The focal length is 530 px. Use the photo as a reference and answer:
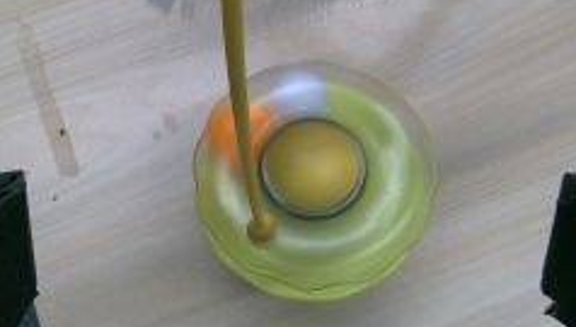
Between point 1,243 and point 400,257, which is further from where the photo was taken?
point 400,257

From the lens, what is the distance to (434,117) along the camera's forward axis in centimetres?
25.0

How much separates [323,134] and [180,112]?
0.296 ft

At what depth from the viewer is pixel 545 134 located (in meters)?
0.250

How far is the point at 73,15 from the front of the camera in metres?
0.256

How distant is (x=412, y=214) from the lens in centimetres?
18.4

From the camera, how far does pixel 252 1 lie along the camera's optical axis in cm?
26.1

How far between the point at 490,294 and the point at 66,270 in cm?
18.5

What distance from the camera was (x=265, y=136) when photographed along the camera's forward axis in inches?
7.50

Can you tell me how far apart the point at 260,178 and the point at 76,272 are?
10.5 cm

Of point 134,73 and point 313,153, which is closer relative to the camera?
point 313,153

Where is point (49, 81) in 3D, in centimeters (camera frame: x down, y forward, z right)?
(-4.1, 24.8, -11.8)

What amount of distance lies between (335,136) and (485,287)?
104mm

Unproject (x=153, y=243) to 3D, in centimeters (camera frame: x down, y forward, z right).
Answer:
(3.6, 23.1, -6.1)

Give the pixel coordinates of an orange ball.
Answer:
(231,129)

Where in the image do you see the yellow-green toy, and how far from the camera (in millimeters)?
(315,190), 178 millimeters

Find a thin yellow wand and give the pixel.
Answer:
(233,42)

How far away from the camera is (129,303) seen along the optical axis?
8.84 inches

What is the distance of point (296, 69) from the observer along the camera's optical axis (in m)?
0.200
